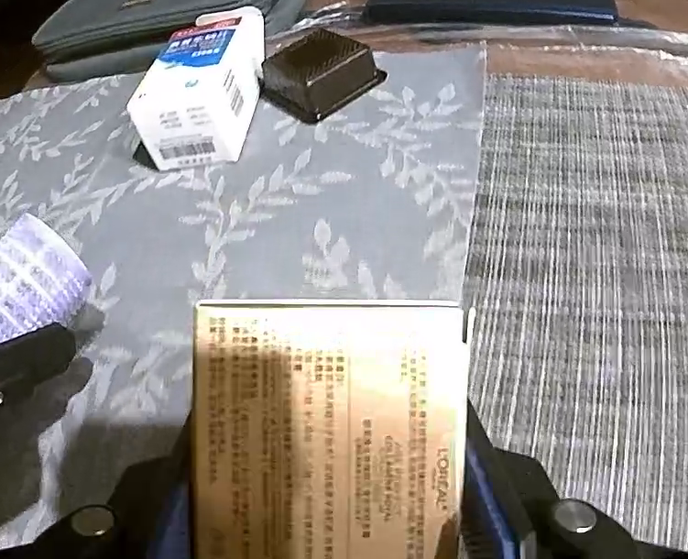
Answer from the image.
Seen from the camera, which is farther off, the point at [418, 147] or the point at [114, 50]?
the point at [114, 50]
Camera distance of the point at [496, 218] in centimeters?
22.0 cm
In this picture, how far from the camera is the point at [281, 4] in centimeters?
34.5 cm
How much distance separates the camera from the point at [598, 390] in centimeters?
16.9 cm
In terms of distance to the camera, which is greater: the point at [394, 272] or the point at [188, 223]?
the point at [188, 223]
